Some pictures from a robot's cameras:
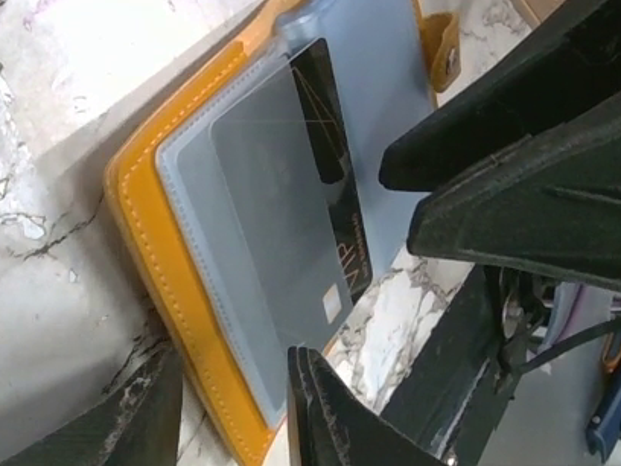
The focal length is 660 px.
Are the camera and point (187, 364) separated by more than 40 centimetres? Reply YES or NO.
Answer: NO
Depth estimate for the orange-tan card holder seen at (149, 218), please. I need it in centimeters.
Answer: 14.1 centimetres
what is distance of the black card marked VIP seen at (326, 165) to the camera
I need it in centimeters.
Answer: 20.1 centimetres
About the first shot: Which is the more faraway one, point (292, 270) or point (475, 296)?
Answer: point (475, 296)
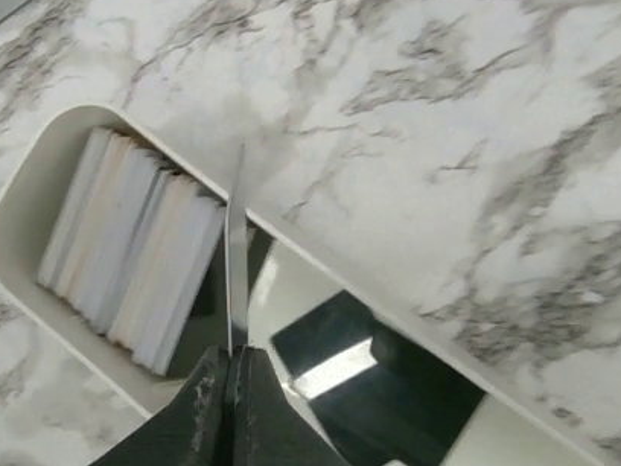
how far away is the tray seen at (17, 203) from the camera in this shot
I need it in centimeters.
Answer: 31.5 centimetres
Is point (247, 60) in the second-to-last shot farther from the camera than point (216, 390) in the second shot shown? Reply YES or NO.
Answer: YES
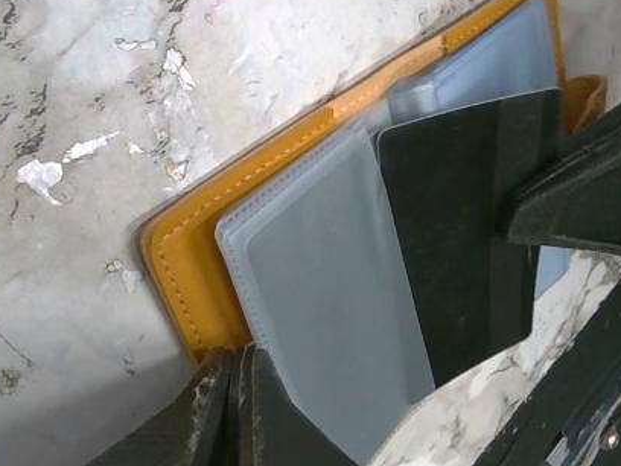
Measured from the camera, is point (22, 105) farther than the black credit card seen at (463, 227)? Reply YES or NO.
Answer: NO
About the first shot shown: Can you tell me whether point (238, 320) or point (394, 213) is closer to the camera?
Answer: point (238, 320)
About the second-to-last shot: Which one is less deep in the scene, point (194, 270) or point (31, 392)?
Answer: point (194, 270)
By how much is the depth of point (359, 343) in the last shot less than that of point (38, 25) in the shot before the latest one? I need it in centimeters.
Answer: 23.1 centimetres
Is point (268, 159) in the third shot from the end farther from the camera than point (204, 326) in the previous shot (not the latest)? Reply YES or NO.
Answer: NO
